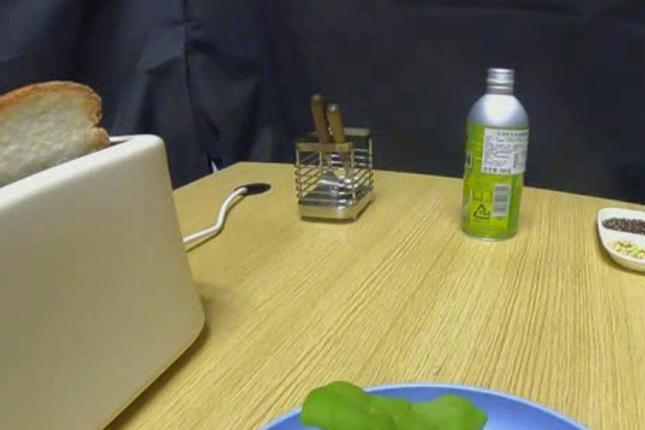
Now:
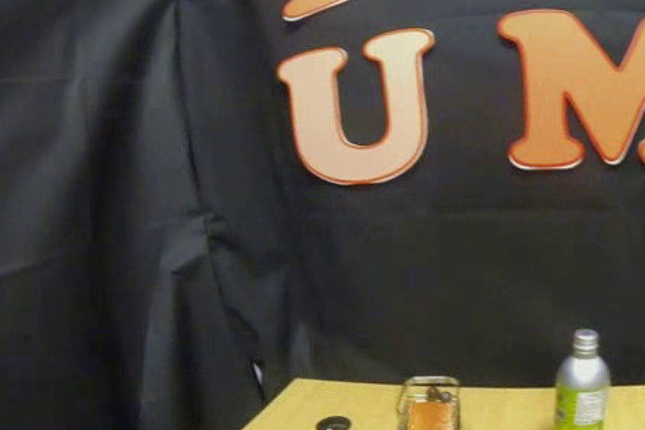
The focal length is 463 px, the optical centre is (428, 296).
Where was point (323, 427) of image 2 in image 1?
[241, 190]
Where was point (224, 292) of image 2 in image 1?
[193, 90]
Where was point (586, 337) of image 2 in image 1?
[500, 80]
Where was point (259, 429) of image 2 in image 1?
[184, 193]
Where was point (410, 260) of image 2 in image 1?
[370, 60]
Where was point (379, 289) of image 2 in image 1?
[339, 89]
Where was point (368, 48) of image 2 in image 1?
out of view
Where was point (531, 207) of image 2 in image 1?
[492, 6]
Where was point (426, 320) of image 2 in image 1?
[380, 120]
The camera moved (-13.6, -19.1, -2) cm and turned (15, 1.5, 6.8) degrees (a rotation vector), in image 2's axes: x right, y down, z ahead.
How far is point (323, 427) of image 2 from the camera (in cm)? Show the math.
Match in image 1: (241, 190)
Lens distortion: too large to triangulate
Depth by eye ≈ 64.9 cm
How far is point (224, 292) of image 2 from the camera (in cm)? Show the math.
Match in image 1: (193, 90)
Lens distortion: too large to triangulate
Depth by eye ≈ 93.7 cm
